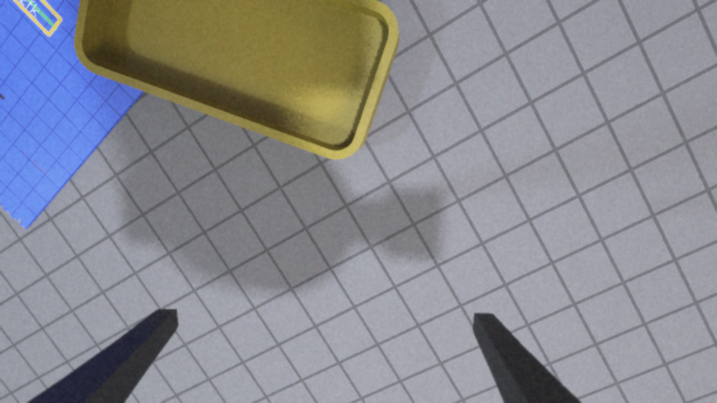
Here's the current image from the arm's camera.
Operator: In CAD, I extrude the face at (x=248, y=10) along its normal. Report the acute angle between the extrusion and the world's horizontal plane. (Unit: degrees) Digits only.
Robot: 90
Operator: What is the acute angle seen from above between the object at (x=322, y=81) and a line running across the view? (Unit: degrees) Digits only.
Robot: 19
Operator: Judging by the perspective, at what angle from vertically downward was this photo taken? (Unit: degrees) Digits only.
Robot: 14
